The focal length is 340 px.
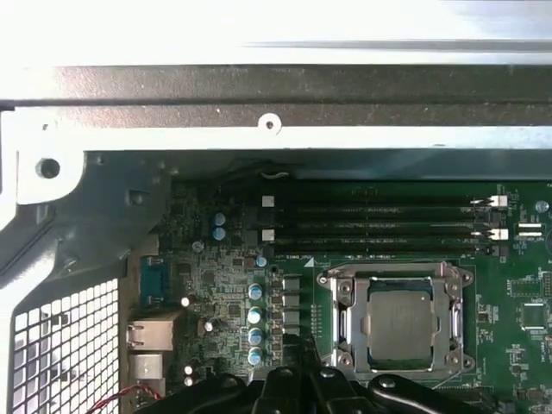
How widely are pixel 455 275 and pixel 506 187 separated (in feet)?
0.226

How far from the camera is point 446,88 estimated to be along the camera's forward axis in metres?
0.074

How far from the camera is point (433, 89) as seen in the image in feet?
0.243

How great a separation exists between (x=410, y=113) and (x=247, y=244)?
0.518 feet

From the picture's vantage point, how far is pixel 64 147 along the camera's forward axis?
76 mm

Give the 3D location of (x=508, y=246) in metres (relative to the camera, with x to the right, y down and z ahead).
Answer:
(0.154, 0.023, 0.224)

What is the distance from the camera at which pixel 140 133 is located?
0.075 meters

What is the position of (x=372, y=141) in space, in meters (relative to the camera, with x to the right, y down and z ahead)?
(0.021, -0.016, 0.076)

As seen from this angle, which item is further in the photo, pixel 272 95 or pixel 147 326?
pixel 147 326

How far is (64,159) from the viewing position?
7.6 cm

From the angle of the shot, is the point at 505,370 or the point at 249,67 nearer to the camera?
the point at 249,67

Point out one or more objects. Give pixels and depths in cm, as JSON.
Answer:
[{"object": "cpu cover", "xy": [341, 315], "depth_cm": 21.7}]

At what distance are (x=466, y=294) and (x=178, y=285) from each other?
189 millimetres

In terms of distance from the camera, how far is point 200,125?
0.075m

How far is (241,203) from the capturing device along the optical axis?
8.78 inches

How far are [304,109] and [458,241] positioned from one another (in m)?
0.189

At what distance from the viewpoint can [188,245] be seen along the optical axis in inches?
8.76

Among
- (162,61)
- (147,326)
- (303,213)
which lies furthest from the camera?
(303,213)
